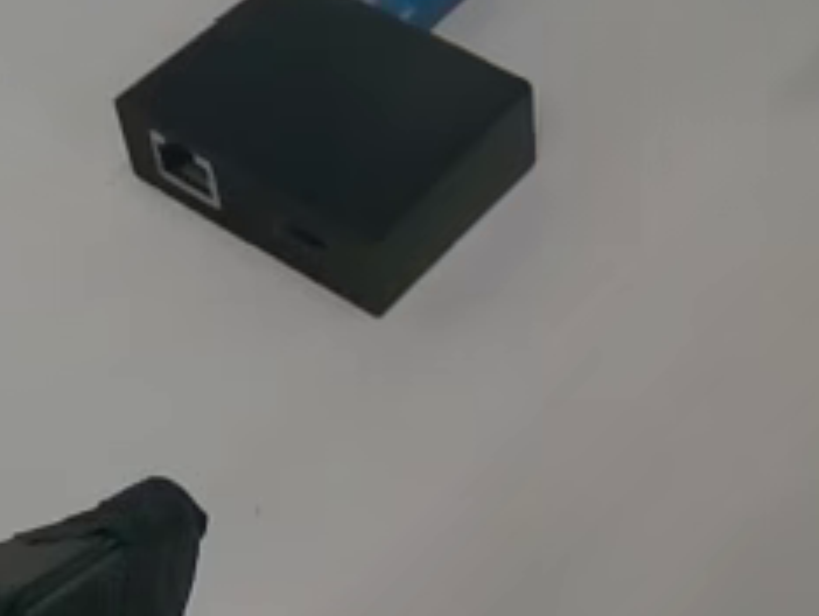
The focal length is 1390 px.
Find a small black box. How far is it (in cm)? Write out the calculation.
Location: (327, 131)
Edge pixels: (185, 46), (480, 215)
Apparent size = sqrt((480 - 185)^2 + (215 - 46)^2) = 340 px
Actual size: about 5.9 cm
Distance from the camera = focal length * actual size / apparent size = 1390 * 5.9 / 340 = 24.1 cm
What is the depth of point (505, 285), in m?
0.23
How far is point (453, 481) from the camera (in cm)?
20.8
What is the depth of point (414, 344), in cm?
22.3
